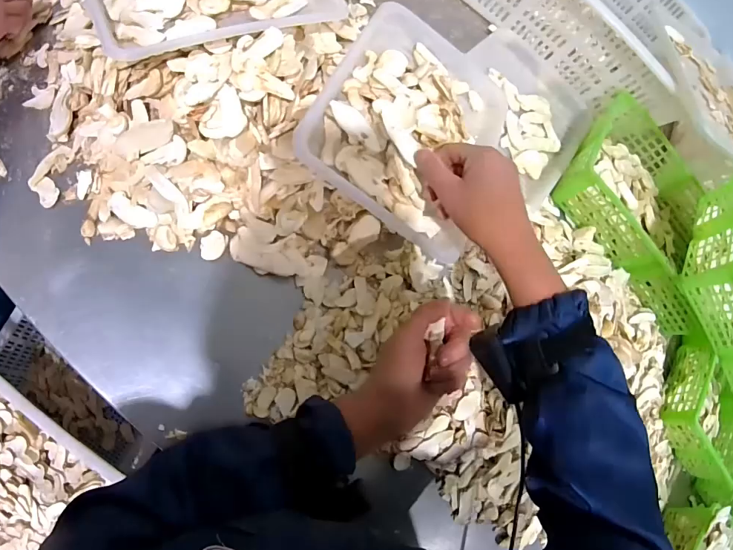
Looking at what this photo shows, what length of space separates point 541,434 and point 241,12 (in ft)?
1.58

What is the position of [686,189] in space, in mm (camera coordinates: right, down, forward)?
(534, -136, 607)

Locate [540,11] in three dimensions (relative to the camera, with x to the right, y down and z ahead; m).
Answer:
(0.270, -0.390, 0.564)

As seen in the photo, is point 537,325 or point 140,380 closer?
point 537,325

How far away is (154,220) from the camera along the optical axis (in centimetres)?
40.9

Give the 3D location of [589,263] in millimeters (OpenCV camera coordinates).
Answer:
(294, -14, 547)

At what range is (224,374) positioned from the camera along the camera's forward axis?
408 millimetres

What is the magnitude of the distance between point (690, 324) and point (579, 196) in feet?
0.87

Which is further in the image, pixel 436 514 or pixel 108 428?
pixel 108 428

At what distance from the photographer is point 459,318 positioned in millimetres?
392

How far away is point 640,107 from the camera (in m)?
0.56

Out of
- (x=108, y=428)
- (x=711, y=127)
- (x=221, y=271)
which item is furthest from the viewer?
(x=108, y=428)

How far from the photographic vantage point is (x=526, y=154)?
1.884 feet

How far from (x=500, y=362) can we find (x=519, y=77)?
0.46 meters

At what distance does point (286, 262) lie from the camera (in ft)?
1.44

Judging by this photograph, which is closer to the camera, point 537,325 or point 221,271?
point 537,325

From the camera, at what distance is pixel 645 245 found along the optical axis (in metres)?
0.51

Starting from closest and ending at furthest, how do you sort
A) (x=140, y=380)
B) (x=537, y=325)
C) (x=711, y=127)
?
(x=537, y=325)
(x=140, y=380)
(x=711, y=127)

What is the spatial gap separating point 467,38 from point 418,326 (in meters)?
0.48

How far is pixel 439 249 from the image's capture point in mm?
465

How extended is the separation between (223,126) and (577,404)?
0.38 metres

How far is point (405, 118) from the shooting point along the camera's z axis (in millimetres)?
406

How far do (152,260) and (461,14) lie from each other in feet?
1.91
